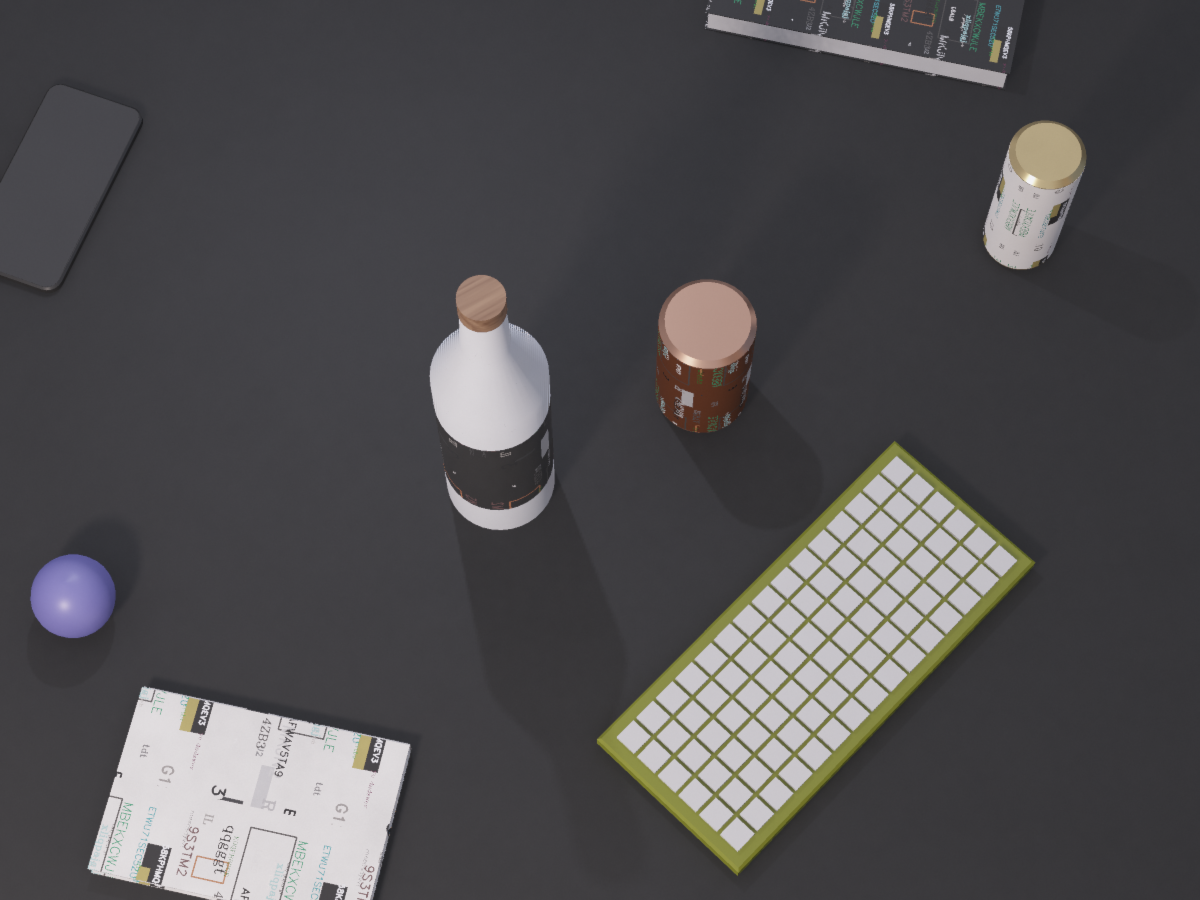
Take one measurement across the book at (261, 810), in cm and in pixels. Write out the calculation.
True span ≈ 18.8 cm
Endpoints: (114, 779), (387, 838)
Apparent span = √((387 − 114)² + (838 − 779)²) = 279 px
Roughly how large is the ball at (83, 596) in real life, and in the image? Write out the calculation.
True span ≈ 5.5 cm
Endpoints: (31, 596), (115, 596)
Apparent span = 115 − 31 = 84 px
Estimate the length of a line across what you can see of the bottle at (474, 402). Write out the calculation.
True span ≈ 7.4 cm
Endpoints: (434, 405), (550, 398)
Apparent span = √((550 − 434)² + (405 − 398)²) = 116 px
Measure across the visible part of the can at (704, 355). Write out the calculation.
True span ≈ 6.4 cm
Endpoints: (657, 349), (751, 362)
Apparent span = √((751 − 657)² + (362 − 349)²) = 95 px
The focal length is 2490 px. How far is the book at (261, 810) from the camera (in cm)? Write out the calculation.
Distance = focal length × true span ÷ apparent span = 2490 × 18.8 ÷ 279 = 167.8 cm
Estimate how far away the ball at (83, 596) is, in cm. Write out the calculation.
Distance = focal length × true span ÷ apparent span = 2490 × 5.5 ÷ 84 = 163.0 cm
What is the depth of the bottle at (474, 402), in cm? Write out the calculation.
Distance = focal length × true span ÷ apparent span = 2490 × 7.4 ÷ 116 = 158.8 cm
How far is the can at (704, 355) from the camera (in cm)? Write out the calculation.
Distance = focal length × true span ÷ apparent span = 2490 × 6.4 ÷ 95 = 167.7 cm
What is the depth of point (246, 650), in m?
1.71
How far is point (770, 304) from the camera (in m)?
1.81
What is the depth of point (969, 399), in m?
1.78
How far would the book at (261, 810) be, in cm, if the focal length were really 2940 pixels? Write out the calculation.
Distance = focal length × true span ÷ apparent span = 2940 × 18.8 ÷ 279 = 198.1 cm
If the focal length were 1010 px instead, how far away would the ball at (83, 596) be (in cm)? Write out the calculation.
Distance = focal length × true span ÷ apparent span = 1010 × 5.5 ÷ 84 = 66.1 cm
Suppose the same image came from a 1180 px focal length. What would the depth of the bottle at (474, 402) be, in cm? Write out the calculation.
Distance = focal length × true span ÷ apparent span = 1180 × 7.4 ÷ 116 = 75.3 cm
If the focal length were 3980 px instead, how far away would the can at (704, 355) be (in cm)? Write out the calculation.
Distance = focal length × true span ÷ apparent span = 3980 × 6.4 ÷ 95 = 268.1 cm
